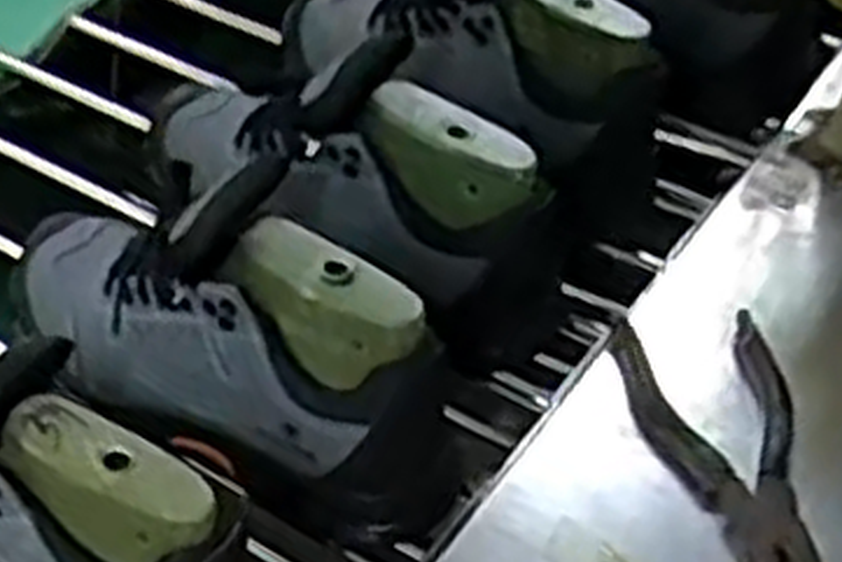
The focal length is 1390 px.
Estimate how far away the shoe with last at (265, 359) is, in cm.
70.1
